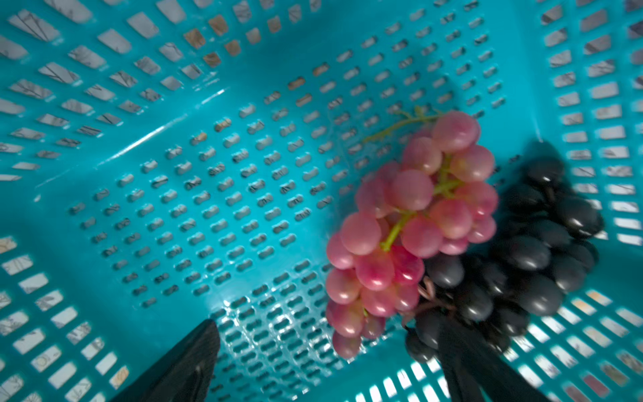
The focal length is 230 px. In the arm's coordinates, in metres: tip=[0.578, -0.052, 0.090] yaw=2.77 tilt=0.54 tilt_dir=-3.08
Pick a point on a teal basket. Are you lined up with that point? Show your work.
Teal basket: pixel (188, 118)
Where the gripper would land: (271, 247)
Gap right in the picture ≈ -0.041 m
Gap up in the picture ≈ 0.084 m
Picture right, in the arm's axes = (cos(yaw), sin(yaw)) = (cos(2.77), sin(2.77)) = (-0.932, 0.363)
Picture up, in the arm's axes = (-sin(yaw), cos(yaw)) = (-0.363, -0.932)
Move = gap right · picture right + gap up · picture up = -0.041 · (-0.932, 0.363) + 0.084 · (-0.363, -0.932) = (0.008, -0.093) m
Goal = tip + move = (0.578, -0.052) + (0.008, -0.093) = (0.586, -0.145) m
Length of the move = √(0.008² + (-0.093)²) = 0.093 m
Lined up (within 0.02 m)? 0.093 ≥ 0.02, so no
